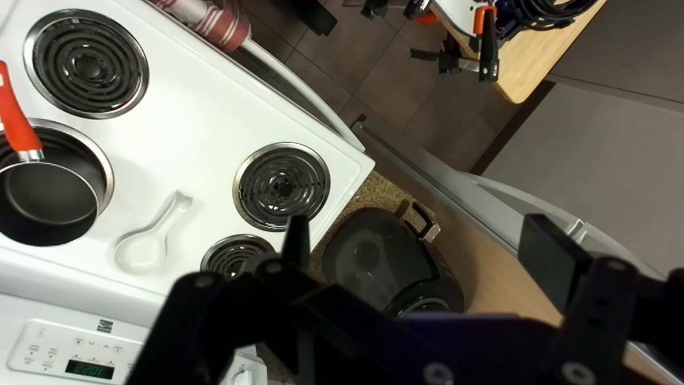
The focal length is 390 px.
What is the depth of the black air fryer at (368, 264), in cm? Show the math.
True size: about 32.4 cm
Edge pixels: (323, 270), (442, 257)
Size in the image = sqrt((442 - 323)^2 + (270 - 257)^2) = 120 px
Distance from the camera = focal length * true size / size in the image = 390 * 32.4 / 120 = 105.3 cm
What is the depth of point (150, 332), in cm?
8.9
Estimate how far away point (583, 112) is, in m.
1.969
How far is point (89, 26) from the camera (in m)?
0.692
